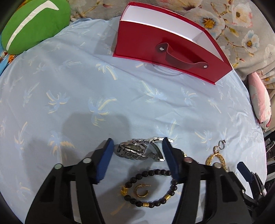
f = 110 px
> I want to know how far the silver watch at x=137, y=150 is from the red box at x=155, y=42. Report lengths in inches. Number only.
7.8
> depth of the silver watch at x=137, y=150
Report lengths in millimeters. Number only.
116
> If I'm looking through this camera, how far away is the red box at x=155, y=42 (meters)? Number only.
0.180
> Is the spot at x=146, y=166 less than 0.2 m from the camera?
yes
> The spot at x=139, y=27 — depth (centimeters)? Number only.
14.8
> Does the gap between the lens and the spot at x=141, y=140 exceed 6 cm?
yes
